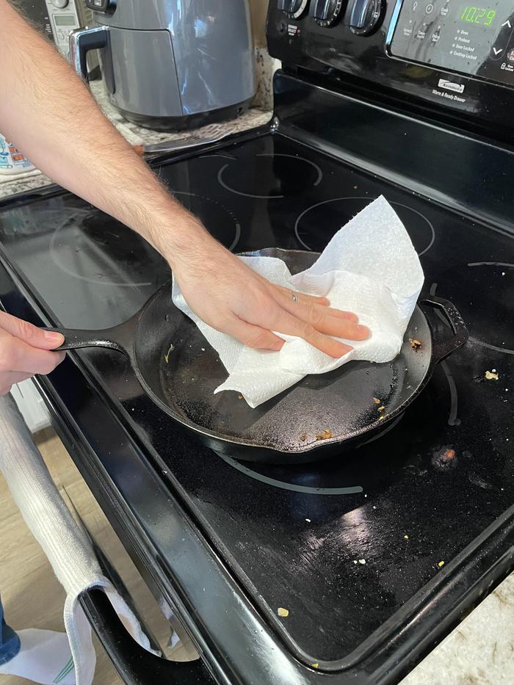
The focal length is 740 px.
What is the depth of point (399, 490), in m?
0.581
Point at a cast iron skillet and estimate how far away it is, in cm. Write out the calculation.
Position in the image: (286, 412)
Edge pixels: (60, 348), (418, 392)
Apparent size = sqrt((418 - 60)^2 + (392 - 348)^2) = 361 px
True size ≈ 31.7 cm
Distance = focal length * true size / apparent size = 740 * 31.7 / 361 = 65.0 cm
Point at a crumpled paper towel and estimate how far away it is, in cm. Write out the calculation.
Position in the image: (349, 284)
Edge pixels: (216, 388), (413, 247)
Apparent size = sqrt((413 - 216)^2 + (388 - 247)^2) = 242 px
True size ≈ 22.8 cm
Distance = focal length * true size / apparent size = 740 * 22.8 / 242 = 69.7 cm
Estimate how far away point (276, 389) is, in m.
0.643
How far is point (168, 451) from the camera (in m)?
0.615
